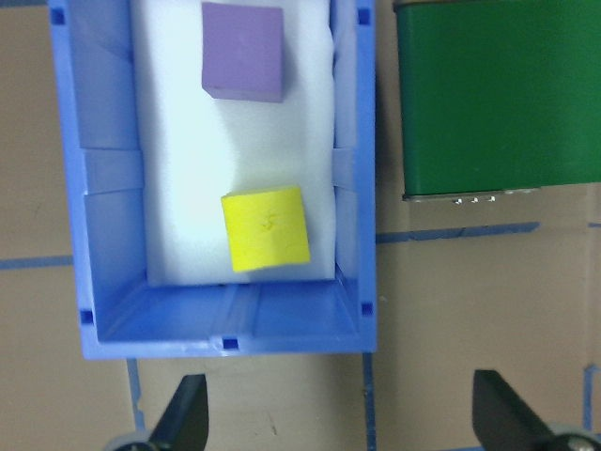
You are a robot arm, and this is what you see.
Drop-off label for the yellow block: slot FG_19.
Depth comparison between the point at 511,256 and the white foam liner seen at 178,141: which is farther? Farther: the point at 511,256
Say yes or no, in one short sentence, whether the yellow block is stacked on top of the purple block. No, the two blocks are apart from each other.
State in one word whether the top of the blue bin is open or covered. Open
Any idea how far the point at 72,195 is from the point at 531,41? It comes to 14.3 inches.
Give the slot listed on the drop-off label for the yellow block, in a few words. Slot FG_19
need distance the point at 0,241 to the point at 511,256 approx 20.1 inches
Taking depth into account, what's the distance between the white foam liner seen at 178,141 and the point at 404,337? Looks like 11.7 inches.
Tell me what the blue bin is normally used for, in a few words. Holding or storing items
